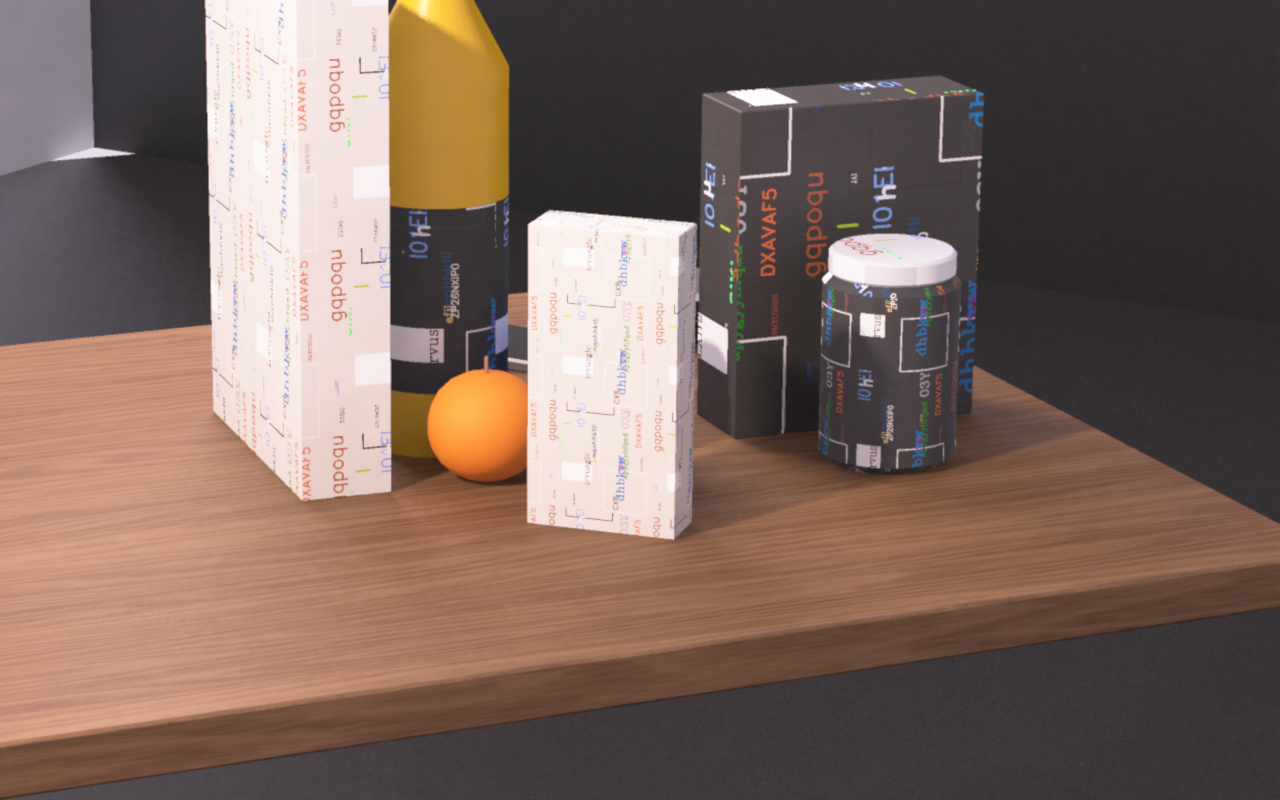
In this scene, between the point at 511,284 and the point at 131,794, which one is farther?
the point at 511,284

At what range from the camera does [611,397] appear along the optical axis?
2.17m

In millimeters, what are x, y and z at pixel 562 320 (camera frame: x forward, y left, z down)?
(2172, 44, -45)

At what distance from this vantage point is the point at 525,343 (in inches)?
100.57

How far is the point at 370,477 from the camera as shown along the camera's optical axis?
2258 millimetres

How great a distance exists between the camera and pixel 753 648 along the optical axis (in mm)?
2038

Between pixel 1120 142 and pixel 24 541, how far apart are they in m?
4.02

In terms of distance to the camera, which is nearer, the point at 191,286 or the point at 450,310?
the point at 450,310

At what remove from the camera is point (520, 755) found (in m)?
4.18

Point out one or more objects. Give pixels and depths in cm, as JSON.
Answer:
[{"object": "jar", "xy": [889, 354], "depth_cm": 228.5}]

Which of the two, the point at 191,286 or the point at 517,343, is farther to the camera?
the point at 191,286

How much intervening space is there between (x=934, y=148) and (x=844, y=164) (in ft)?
0.20

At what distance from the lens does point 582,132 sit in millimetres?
6500

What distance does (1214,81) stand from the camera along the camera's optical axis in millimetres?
5905

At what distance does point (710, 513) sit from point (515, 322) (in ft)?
1.43

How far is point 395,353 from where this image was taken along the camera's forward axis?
7.617ft

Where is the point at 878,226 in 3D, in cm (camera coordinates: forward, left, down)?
(237.7, -14.8, -10.7)

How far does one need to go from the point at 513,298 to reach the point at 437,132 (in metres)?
0.43
